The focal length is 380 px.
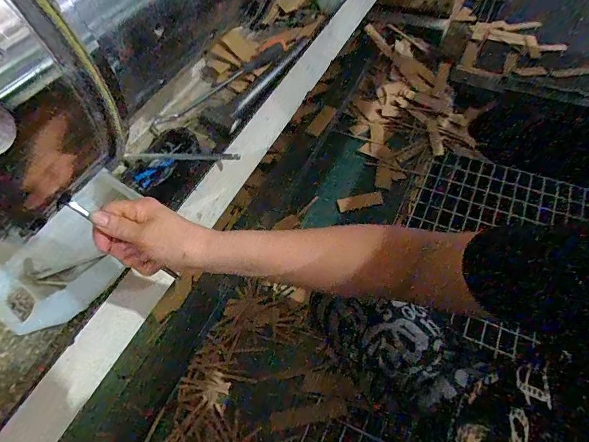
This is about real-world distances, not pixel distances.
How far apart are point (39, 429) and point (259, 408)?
17.63 inches

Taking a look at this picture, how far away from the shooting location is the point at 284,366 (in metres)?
0.859

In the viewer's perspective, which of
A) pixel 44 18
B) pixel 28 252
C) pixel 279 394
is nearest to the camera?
pixel 44 18

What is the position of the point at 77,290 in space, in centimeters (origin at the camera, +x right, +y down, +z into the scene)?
(-28.6, 9.2, 49.7)

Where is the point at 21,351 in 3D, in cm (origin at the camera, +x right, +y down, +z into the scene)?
(-35.8, 17.1, 49.5)

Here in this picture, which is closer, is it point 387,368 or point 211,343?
point 387,368

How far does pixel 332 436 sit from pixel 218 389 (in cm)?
26.2

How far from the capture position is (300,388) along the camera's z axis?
833 mm

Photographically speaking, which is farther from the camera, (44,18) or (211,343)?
(211,343)

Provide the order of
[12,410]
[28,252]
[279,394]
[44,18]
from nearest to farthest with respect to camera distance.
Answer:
[44,18] < [12,410] < [28,252] < [279,394]

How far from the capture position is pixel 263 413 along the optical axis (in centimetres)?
81.3

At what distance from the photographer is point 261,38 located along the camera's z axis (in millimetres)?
876

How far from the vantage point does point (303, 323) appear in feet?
2.921

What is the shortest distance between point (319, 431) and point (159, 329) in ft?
1.373

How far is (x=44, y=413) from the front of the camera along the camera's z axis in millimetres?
472

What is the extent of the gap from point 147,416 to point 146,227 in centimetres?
63.1

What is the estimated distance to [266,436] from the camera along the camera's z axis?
0.788 meters

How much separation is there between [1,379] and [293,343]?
0.551 metres

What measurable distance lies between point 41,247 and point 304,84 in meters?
0.595

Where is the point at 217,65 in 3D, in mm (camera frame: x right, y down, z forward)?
(-162, -328, 794)

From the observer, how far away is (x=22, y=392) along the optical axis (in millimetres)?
470

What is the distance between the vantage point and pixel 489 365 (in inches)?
20.34
